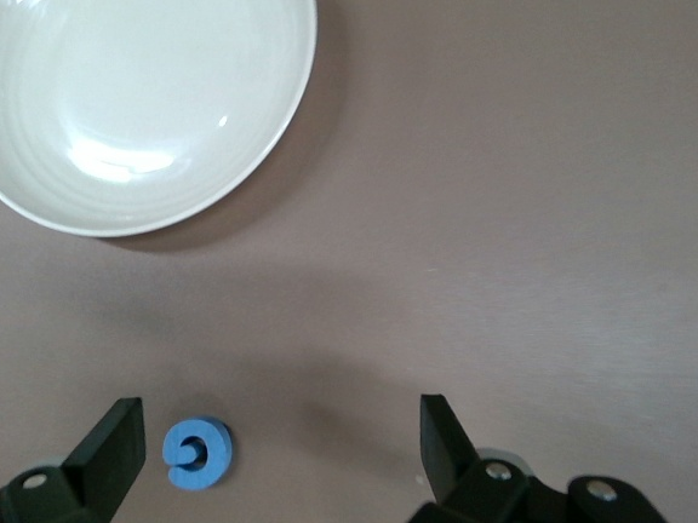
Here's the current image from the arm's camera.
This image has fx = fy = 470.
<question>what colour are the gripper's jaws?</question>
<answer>black</answer>
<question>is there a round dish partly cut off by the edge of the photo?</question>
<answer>yes, there is</answer>
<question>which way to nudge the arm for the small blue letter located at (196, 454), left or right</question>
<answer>Looks like left.</answer>
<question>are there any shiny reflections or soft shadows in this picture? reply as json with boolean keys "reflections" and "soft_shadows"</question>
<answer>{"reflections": true, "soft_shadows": true}</answer>
